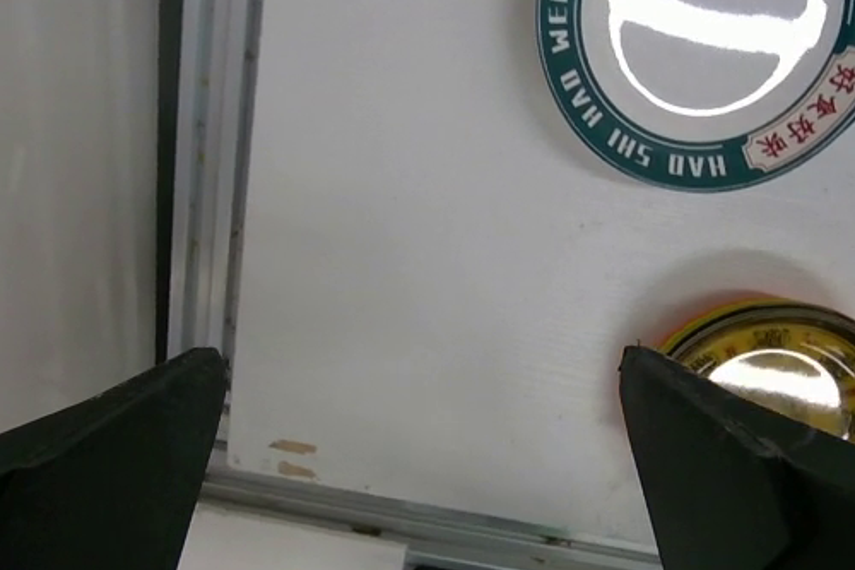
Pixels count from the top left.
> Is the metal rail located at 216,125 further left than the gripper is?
yep
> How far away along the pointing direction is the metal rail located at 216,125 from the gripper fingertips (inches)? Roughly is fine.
About 10 inches.
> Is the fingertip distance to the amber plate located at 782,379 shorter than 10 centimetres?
nope
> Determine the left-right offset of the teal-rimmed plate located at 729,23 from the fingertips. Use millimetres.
Estimate: 154 millimetres right.
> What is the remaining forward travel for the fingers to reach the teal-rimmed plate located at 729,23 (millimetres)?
Still 237 millimetres.
